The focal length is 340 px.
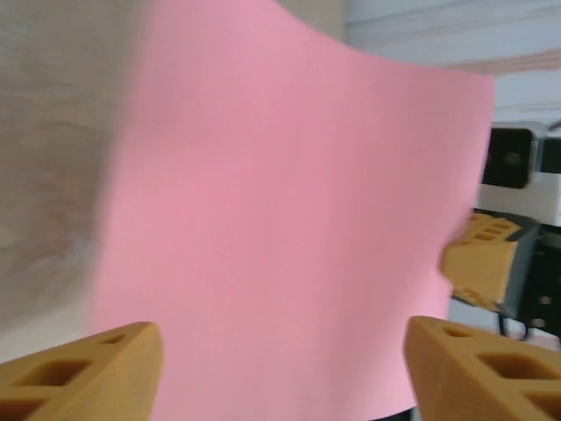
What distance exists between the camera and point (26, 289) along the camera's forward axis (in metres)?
0.16

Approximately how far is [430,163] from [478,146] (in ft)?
0.11

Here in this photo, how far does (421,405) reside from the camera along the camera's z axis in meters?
0.09

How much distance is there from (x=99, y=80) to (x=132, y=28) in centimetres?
4.4

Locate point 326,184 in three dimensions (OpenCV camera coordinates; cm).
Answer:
(2.3, -1.1, 16.1)

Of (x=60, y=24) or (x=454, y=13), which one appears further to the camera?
(x=454, y=13)

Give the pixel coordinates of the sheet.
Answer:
(289, 228)

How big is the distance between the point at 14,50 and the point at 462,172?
218mm

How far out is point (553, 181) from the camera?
0.22m

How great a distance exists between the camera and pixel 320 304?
0.566 ft

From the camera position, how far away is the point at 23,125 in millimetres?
156

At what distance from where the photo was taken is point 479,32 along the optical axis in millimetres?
603

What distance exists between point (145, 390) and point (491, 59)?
73.3cm

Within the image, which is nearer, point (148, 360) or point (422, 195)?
point (148, 360)

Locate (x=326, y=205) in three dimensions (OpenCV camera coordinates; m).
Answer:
(0.024, -0.001, 0.163)

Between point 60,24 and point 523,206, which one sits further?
point 523,206

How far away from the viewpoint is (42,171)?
0.16 m

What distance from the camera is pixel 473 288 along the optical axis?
0.611ft
